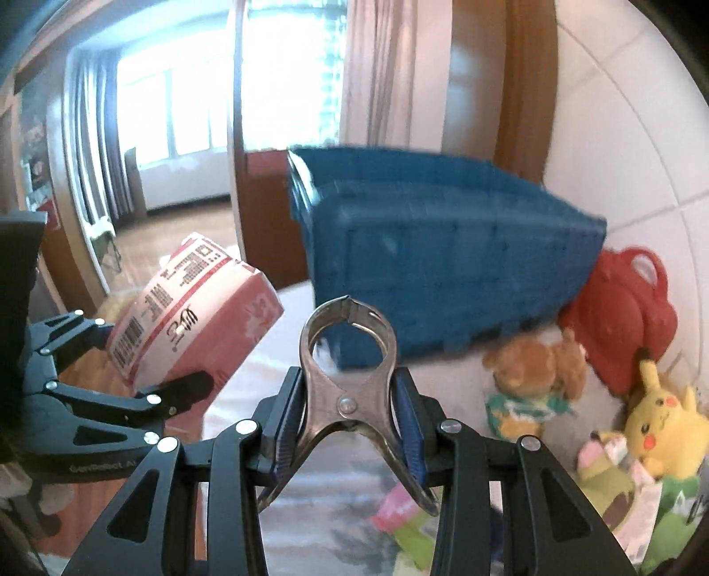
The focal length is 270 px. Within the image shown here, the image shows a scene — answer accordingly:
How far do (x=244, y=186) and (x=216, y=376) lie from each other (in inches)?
60.55

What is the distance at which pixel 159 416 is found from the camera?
3.82 inches

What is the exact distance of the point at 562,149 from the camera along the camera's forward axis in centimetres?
51.8

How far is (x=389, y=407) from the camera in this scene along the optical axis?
0.311 ft

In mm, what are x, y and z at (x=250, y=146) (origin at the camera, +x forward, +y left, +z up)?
(1406, 619, 952)

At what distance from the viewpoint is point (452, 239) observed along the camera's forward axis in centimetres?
26.1

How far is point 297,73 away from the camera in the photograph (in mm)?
1199

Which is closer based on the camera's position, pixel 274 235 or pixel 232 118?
pixel 232 118

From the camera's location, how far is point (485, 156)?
68.5 centimetres

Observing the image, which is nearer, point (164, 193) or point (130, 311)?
point (130, 311)

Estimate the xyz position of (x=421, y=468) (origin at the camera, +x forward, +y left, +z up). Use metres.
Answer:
(0.064, -0.020, -0.047)

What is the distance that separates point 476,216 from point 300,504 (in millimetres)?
390

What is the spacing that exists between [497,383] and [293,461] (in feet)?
1.398

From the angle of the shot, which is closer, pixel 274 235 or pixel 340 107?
pixel 340 107

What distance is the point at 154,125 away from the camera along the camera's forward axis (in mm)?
2315

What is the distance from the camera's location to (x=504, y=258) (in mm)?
296

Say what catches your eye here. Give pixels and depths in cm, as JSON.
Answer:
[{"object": "stiff steel spring clamp", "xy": [347, 376], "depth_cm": 42.9}]

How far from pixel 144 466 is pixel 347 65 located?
1571 mm
